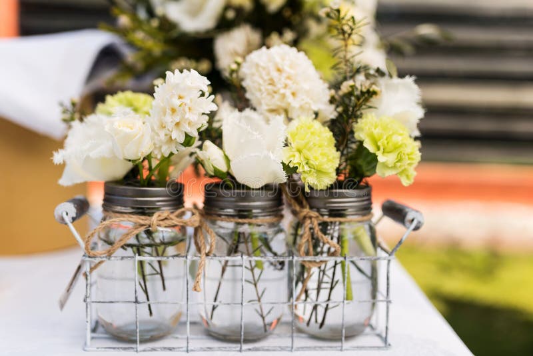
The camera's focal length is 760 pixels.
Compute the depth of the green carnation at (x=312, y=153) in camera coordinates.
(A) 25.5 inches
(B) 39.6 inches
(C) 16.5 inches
A
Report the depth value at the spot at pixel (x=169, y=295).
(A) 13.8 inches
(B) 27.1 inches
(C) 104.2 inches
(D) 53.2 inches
B
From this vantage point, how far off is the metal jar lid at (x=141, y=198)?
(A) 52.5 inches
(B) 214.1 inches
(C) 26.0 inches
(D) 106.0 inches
C
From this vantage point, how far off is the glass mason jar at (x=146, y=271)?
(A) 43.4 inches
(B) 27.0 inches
B
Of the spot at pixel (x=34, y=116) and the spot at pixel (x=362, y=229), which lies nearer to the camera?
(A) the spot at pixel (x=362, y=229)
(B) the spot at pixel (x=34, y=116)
A
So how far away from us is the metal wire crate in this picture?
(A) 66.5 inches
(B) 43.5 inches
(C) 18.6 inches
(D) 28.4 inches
D
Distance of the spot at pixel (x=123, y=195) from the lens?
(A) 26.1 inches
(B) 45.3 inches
A
